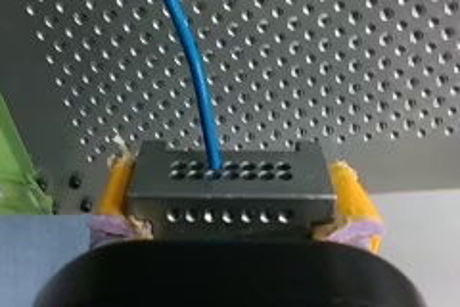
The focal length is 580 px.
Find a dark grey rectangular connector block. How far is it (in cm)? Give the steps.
Position in the image: (263, 198)
Edge pixels: (129, 189), (332, 189)
Apparent size = 332 − 129 = 203 px
True size ≈ 4.4 cm
Depth = focal length × true size ÷ apparent size = 580 × 4.4 ÷ 203 = 12.6 cm
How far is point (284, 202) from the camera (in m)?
0.12
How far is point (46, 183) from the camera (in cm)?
48.6
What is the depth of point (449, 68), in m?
0.40
